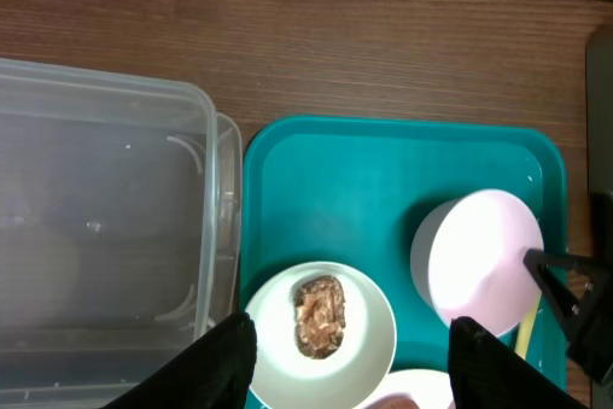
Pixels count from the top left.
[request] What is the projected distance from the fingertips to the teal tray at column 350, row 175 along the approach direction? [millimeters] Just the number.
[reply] 248
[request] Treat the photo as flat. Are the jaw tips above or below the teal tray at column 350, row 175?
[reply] Below.
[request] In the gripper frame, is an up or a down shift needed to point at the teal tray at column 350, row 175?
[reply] down
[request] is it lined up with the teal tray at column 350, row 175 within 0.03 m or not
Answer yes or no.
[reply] No.
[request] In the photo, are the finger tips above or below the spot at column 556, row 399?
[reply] Above.
